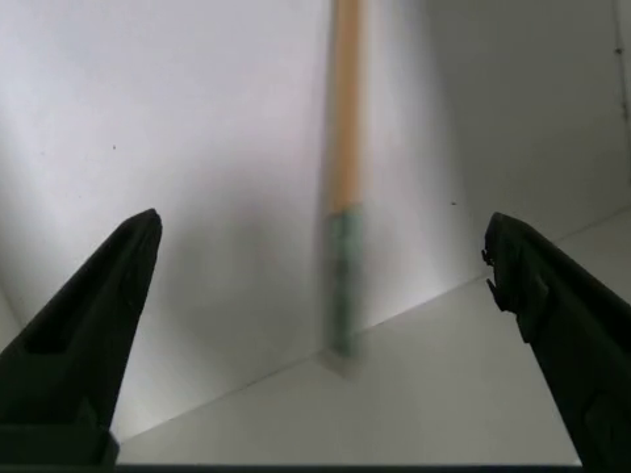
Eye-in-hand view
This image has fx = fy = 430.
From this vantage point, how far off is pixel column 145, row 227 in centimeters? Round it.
11 centimeters
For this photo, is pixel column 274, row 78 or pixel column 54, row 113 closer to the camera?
pixel column 54, row 113
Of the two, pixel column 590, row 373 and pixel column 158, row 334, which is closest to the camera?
pixel column 590, row 373
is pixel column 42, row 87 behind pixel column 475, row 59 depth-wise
nope
